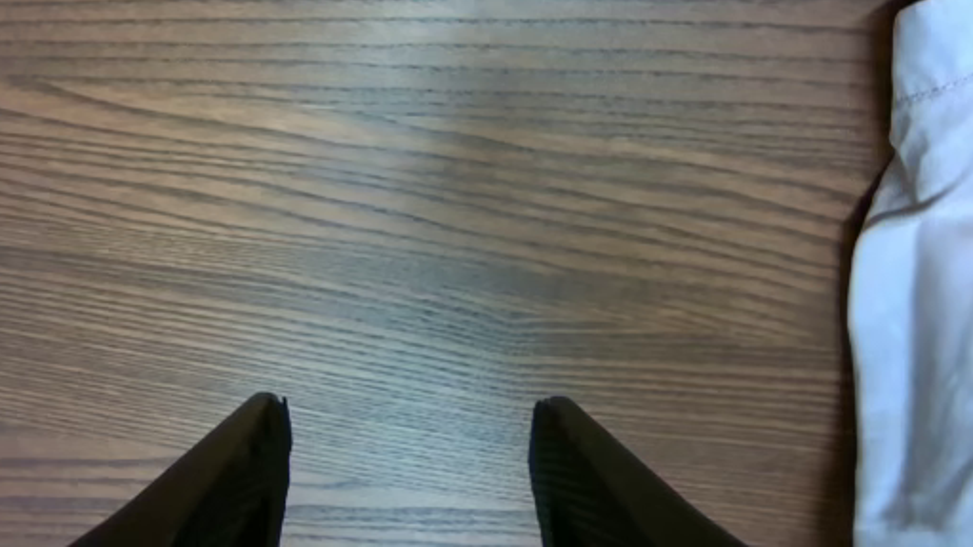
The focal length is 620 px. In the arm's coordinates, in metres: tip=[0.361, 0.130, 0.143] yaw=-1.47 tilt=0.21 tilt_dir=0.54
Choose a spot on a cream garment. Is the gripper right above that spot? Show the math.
Cream garment: pixel (935, 290)
Going straight down, the gripper lands at: (444, 199)
Error right in the picture ≈ 0.168 m
Error up in the picture ≈ -0.022 m
Picture right, in the arm's axes = (cos(yaw), sin(yaw)) = (cos(-1.47), sin(-1.47)) = (0.101, -0.995)
Picture up, in the arm's axes = (-sin(yaw), cos(yaw)) = (0.995, 0.101)
Move = error right × picture right + error up × picture up = 0.168 × (0.101, -0.995) + (-0.022) × (0.995, 0.101) = (-0.005, -0.169) m
Goal = tip + move = (0.361, 0.130) + (-0.005, -0.169) = (0.356, -0.039) m
Length of the move = √((-0.005)² + (-0.169)²) = 0.169 m
Lined up (within 0.02 m)? 0.169 ≥ 0.02, so no
